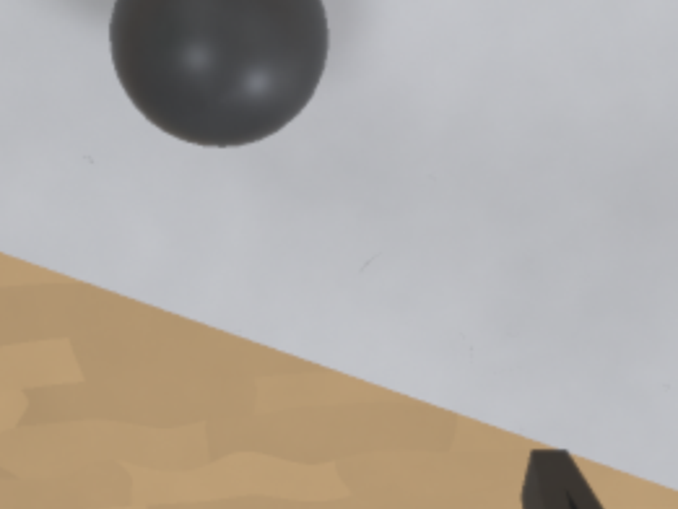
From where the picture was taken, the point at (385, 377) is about 30.9 cm away.
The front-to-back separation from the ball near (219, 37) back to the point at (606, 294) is 10.7 cm.
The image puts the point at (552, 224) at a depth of 26.6 cm.
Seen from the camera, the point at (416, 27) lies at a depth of 22.3 cm.
